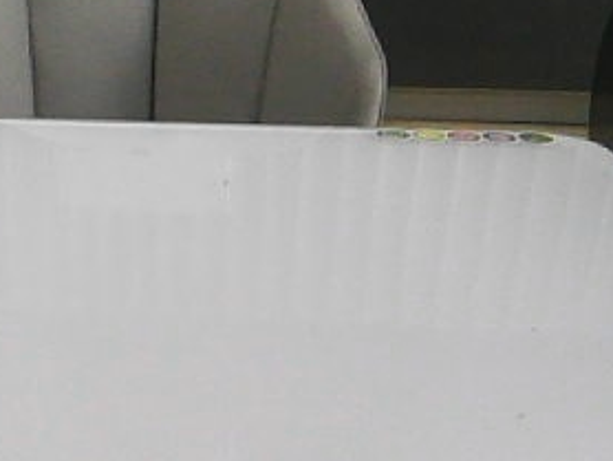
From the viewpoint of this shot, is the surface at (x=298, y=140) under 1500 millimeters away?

Yes

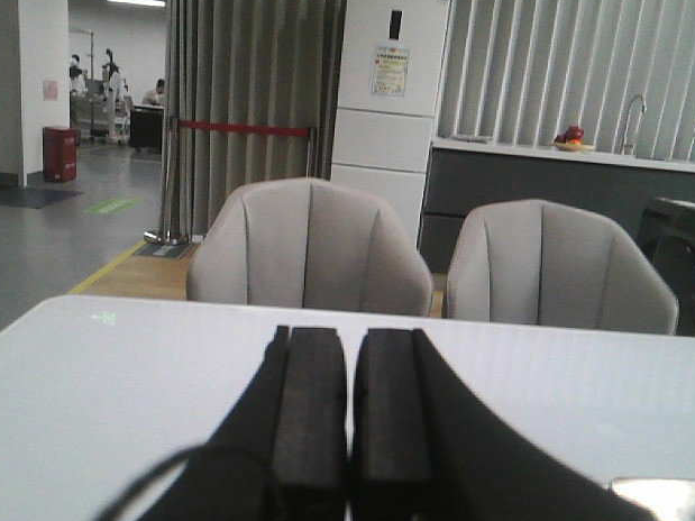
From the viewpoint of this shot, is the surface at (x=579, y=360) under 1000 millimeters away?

Yes

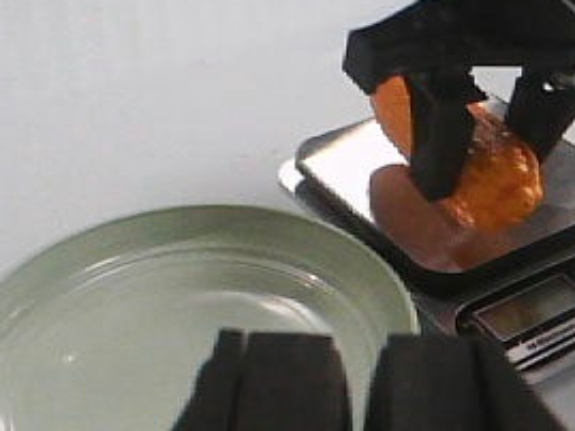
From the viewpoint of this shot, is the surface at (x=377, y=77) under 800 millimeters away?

Yes

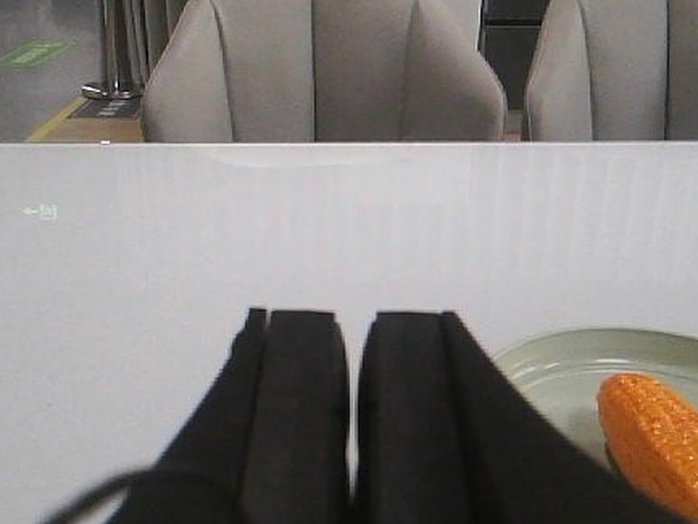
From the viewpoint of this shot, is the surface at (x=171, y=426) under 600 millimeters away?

Yes

